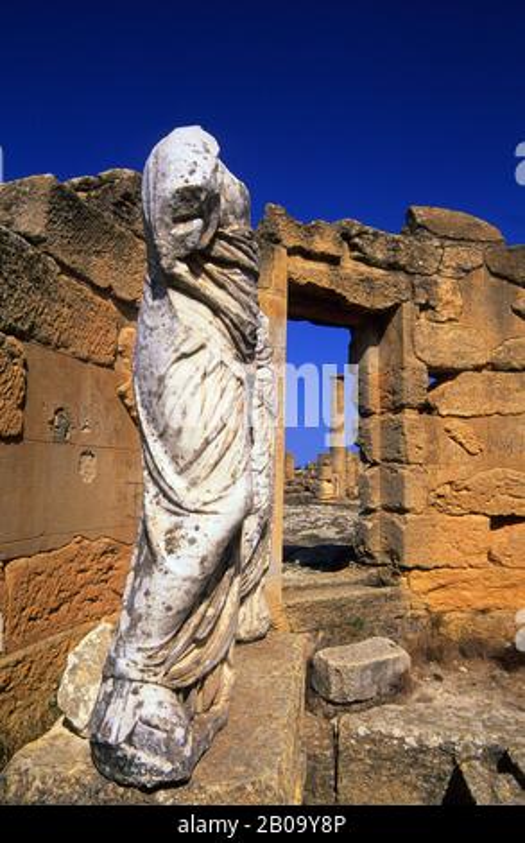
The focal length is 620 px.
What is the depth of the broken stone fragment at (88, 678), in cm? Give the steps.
Opposite edges: (105, 620), (76, 734)
Real span ≈ 38.4 cm
Span in pixels = √((105 − 76)² + (734 − 620)²) = 118 px
Depth = focal length × real span / span in pixels = 620 × 38.4 / 118 = 201.8 cm
